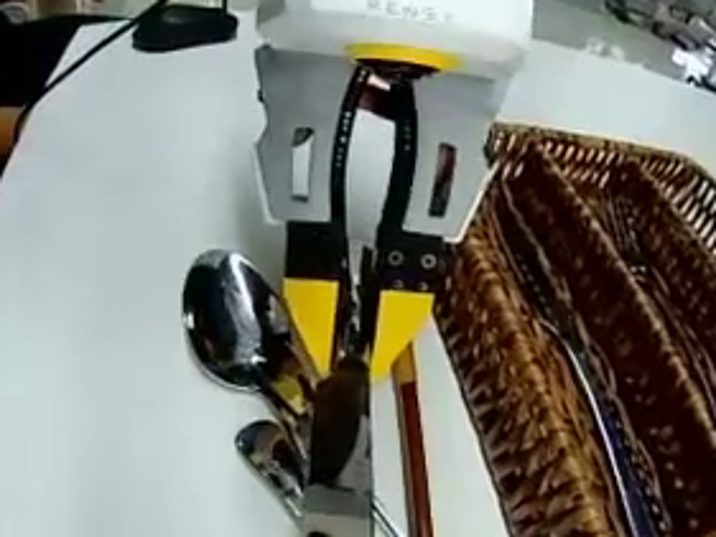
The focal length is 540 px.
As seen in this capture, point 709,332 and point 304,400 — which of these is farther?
point 709,332

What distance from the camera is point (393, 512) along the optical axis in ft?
0.62

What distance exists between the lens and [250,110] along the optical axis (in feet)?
1.27

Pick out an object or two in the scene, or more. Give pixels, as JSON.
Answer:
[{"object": "knife", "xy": [337, 482]}]

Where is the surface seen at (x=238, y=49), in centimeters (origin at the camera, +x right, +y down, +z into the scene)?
(-10.7, -20.9, 46.9)

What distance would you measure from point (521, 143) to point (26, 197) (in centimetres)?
30.8

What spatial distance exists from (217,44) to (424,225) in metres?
0.38

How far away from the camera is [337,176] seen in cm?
18.1

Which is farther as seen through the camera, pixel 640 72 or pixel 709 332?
pixel 640 72

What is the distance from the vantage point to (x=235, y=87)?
0.41 metres

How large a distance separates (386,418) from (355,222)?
12.7 cm

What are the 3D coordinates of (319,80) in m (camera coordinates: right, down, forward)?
(-0.012, -0.062, 0.169)

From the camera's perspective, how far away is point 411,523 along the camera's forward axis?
0.19 metres

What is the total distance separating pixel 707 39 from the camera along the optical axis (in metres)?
3.95

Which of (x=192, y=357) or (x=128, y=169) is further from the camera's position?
(x=128, y=169)

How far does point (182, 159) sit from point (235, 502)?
0.746 feet

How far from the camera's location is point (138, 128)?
13.89 inches

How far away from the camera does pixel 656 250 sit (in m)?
0.32
